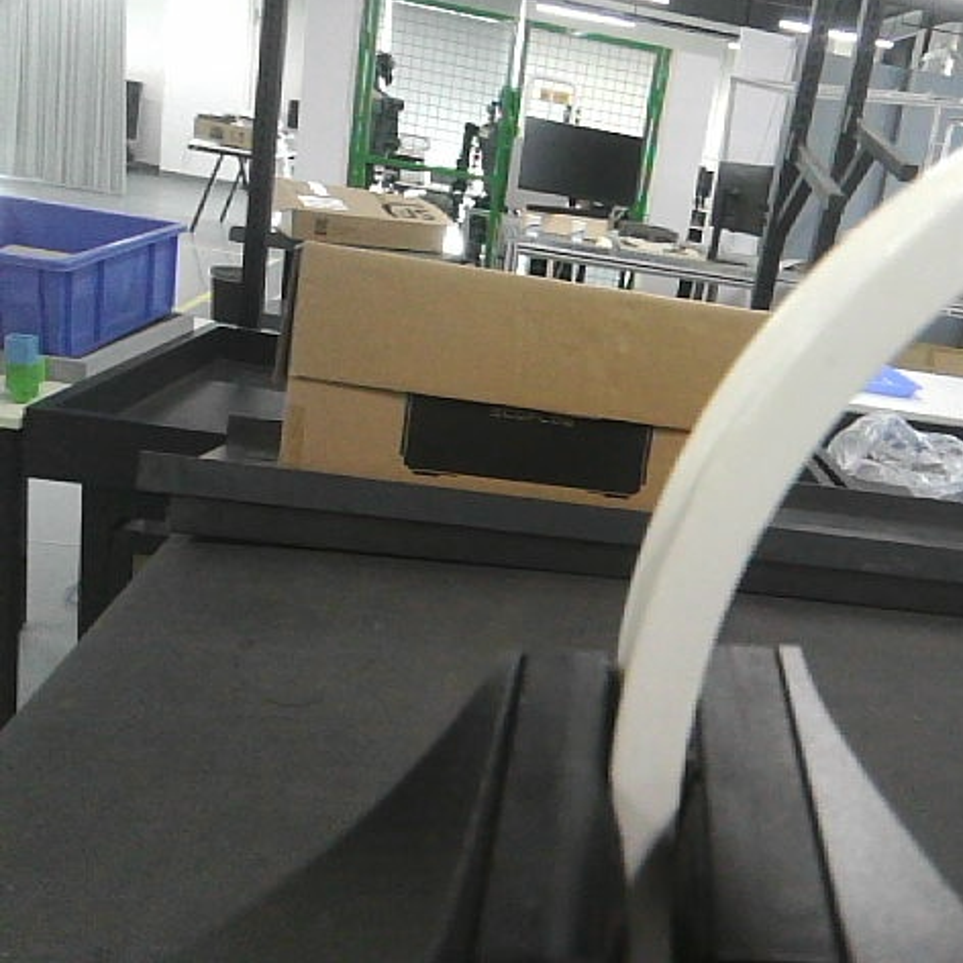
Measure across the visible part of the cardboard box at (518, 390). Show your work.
Real span ≈ 21.2 cm
Edge pixels: (504, 492), (535, 278)
Span in pixels = √((535 - 504)² + (492 - 278)²) = 216 px
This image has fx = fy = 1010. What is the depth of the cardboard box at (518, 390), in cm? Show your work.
Distance from the camera = focal length · real span / span in pixels = 1010 · 21.2 / 216 = 99.1 cm
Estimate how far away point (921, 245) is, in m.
0.086
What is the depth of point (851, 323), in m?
0.088
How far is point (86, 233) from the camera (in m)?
1.759
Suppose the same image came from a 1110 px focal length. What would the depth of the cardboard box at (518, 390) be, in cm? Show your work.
Distance from the camera = focal length · real span / span in pixels = 1110 · 21.2 / 216 = 108.9 cm
